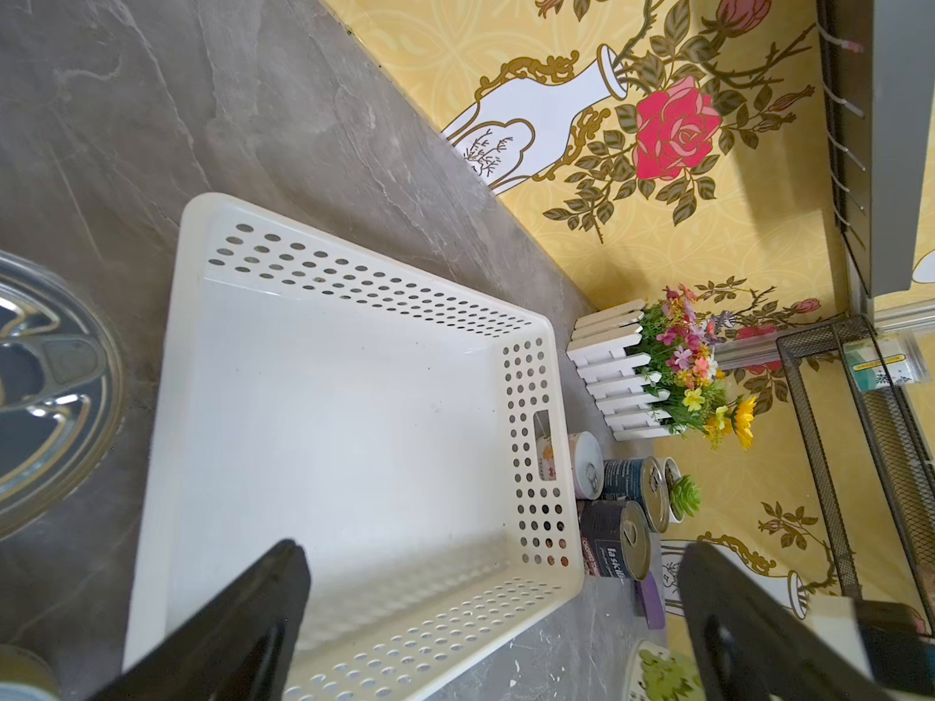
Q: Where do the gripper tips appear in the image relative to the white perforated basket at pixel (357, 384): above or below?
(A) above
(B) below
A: B
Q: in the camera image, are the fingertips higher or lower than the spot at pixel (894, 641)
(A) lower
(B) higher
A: B
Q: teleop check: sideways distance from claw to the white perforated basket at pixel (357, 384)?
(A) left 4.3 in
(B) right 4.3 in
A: A
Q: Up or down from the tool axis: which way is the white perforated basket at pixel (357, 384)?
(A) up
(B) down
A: B
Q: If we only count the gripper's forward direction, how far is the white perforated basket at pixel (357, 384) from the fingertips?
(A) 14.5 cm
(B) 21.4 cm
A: B
